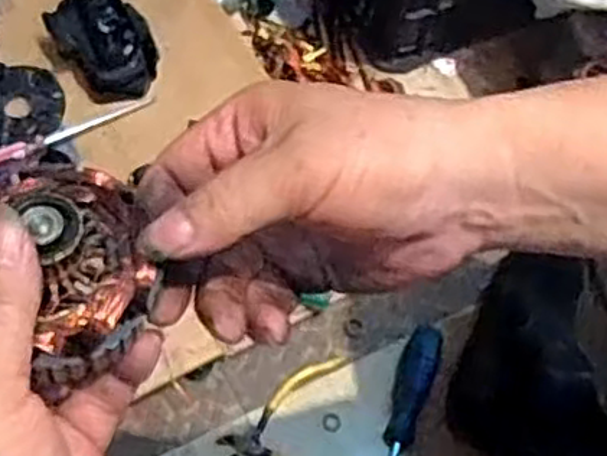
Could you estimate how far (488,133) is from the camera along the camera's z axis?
0.316m

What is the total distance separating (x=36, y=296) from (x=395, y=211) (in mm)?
118

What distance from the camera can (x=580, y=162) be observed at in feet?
1.054

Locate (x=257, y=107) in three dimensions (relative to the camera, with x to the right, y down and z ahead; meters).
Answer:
(-0.017, -0.044, 0.328)

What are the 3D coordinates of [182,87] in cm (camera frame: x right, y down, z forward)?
(-12.1, -14.1, 89.6)

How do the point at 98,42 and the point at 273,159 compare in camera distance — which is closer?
the point at 273,159

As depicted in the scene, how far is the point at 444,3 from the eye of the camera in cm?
88.4

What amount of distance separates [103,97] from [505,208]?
2.049 feet

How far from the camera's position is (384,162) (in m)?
0.300

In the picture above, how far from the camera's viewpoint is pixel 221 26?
0.933 m

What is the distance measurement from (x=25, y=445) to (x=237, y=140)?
132 mm

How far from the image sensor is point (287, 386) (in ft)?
2.561

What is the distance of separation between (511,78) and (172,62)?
34.8 cm

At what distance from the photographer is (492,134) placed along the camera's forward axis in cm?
31.6

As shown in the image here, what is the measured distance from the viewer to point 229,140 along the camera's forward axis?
33.1cm

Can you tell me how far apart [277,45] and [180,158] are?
635mm

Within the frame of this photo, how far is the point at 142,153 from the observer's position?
865 mm

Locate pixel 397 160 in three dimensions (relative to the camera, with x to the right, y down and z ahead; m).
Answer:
(0.030, -0.022, 0.301)

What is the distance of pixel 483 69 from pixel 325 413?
0.404 meters
